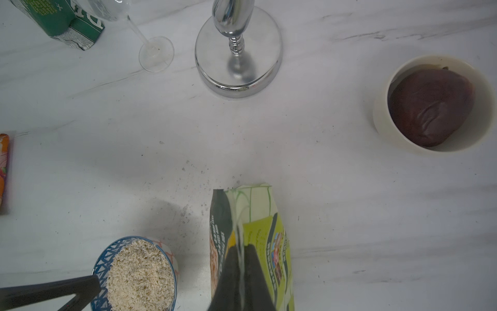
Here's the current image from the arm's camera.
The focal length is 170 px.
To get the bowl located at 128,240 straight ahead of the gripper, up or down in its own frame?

Down.

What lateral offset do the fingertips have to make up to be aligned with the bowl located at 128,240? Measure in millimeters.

Left 151 millimeters.

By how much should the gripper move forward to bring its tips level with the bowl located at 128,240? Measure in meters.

0.096 meters.

